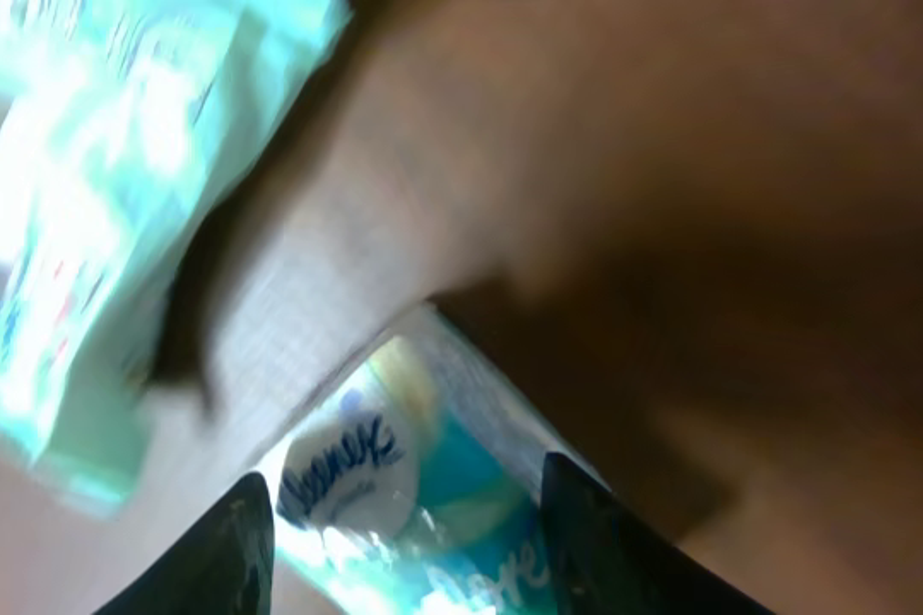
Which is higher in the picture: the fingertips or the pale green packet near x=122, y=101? the pale green packet near x=122, y=101
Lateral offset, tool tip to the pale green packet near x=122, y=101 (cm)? left: 4.3 cm
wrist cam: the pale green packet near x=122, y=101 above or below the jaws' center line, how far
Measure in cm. up: 6.4 cm
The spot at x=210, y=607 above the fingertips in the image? no
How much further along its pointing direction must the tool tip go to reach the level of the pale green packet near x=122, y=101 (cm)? 2.2 cm
